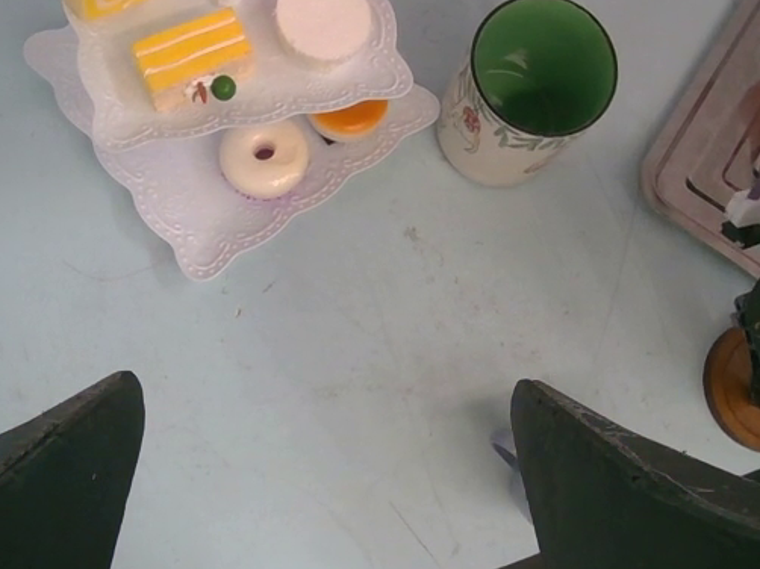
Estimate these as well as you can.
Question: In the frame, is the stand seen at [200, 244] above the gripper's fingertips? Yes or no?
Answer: yes

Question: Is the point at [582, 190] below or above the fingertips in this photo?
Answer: above

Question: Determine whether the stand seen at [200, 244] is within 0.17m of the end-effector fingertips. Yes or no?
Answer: no

